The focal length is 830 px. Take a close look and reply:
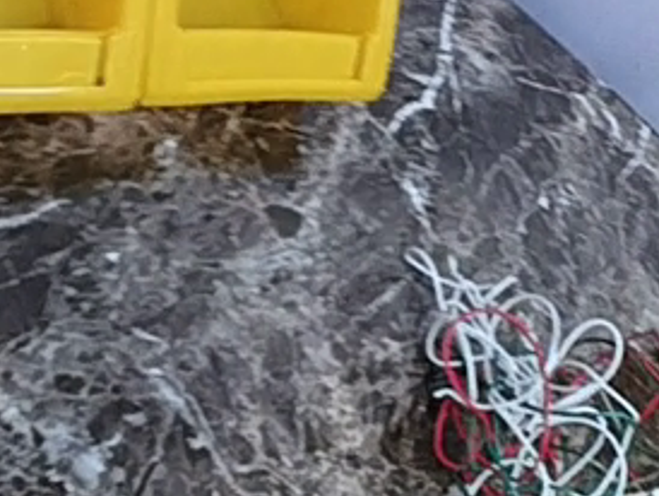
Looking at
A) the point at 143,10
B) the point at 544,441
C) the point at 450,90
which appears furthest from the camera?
the point at 450,90

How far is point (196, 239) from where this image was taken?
0.31 metres

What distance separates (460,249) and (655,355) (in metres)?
0.14

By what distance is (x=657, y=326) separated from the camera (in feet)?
1.47

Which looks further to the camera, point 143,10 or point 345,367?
point 345,367

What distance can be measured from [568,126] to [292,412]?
288 mm

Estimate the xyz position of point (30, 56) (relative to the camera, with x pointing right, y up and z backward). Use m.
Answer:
(-0.099, 0.063, -0.256)

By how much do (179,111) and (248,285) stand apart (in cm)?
8.0

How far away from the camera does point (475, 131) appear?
17.25 inches

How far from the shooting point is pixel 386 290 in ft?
1.14

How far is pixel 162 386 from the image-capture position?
0.897 feet

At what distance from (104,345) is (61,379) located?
2.1 centimetres

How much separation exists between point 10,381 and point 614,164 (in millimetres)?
393

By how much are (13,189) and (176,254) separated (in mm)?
65

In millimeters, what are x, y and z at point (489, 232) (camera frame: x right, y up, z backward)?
(79, 7, -404)

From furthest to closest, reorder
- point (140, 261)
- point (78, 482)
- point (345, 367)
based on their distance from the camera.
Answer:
point (345, 367), point (140, 261), point (78, 482)

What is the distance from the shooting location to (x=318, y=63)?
1.100 feet

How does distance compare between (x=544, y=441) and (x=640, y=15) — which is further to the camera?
(x=640, y=15)

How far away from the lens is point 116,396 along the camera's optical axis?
262 mm

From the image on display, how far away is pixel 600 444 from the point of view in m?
0.38

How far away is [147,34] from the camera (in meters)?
0.28

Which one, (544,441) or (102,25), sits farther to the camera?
(544,441)

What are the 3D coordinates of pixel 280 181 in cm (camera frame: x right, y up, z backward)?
(-2.1, 2.8, -34.6)
